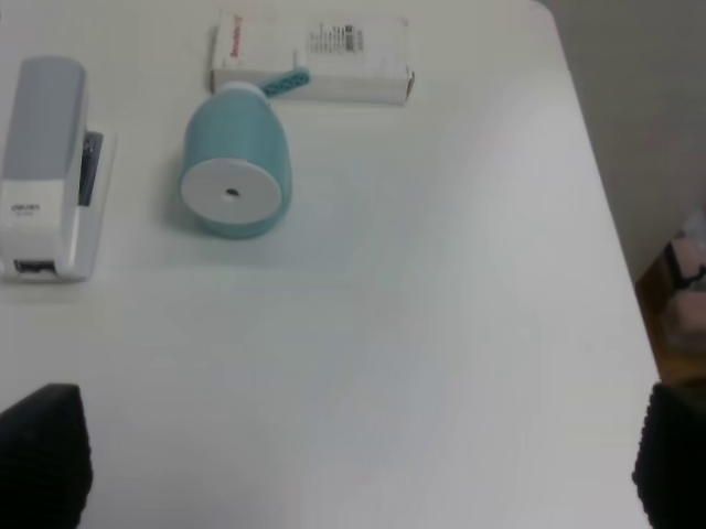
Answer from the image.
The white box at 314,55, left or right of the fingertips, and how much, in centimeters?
left 2.0

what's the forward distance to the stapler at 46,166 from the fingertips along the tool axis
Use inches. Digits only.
11.4

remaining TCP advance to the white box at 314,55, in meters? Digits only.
0.443

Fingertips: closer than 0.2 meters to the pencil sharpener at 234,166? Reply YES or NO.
NO.

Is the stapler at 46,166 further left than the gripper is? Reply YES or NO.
YES.

